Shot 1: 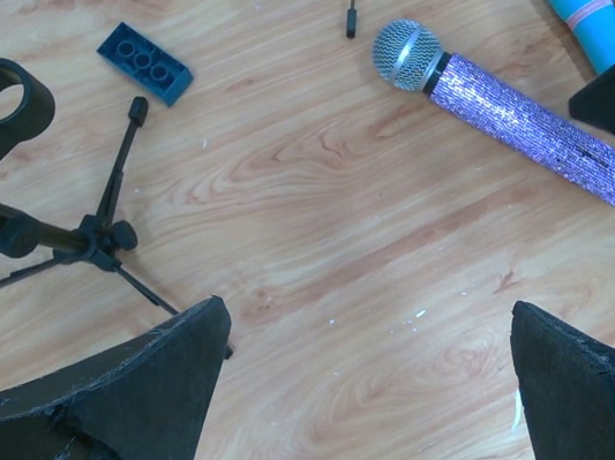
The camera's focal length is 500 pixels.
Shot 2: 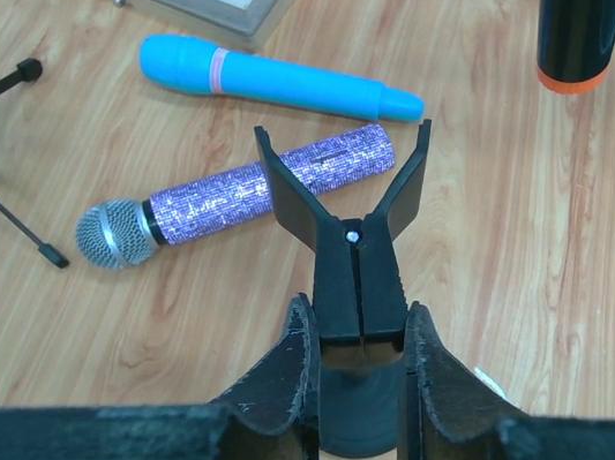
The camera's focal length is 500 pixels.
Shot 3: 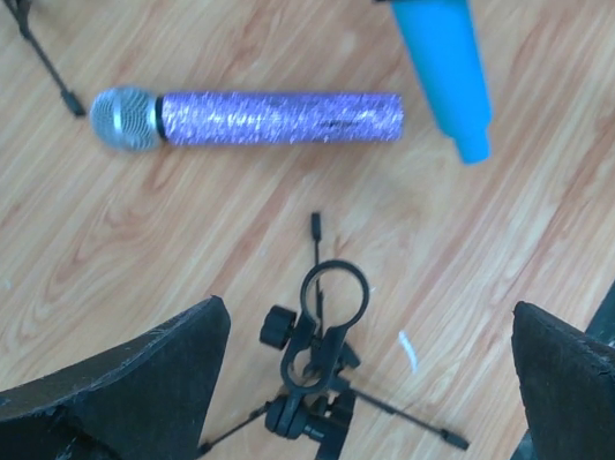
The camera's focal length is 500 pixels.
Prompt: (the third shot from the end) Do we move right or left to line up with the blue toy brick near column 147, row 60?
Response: left

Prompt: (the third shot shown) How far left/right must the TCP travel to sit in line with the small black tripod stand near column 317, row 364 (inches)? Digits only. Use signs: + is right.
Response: -1.5

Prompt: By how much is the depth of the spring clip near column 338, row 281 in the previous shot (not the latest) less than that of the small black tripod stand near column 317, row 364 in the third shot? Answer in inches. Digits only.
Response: 9.0

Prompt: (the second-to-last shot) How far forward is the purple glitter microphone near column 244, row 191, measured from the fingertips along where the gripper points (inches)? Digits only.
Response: 7.3

